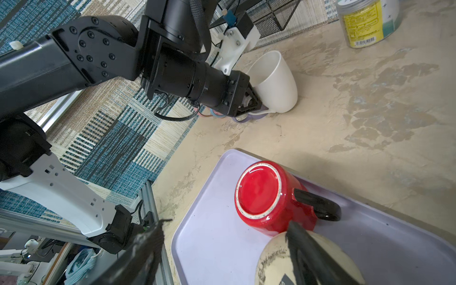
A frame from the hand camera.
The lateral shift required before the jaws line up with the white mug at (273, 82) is nine centimetres right.
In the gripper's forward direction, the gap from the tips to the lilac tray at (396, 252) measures three centimetres.
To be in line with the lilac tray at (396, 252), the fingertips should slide seventeen centimetres right.
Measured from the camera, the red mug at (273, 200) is eighteen centimetres away.
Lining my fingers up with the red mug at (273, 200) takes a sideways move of six centimetres right.
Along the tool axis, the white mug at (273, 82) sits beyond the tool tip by twenty-four centimetres.
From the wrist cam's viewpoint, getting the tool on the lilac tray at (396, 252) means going down.
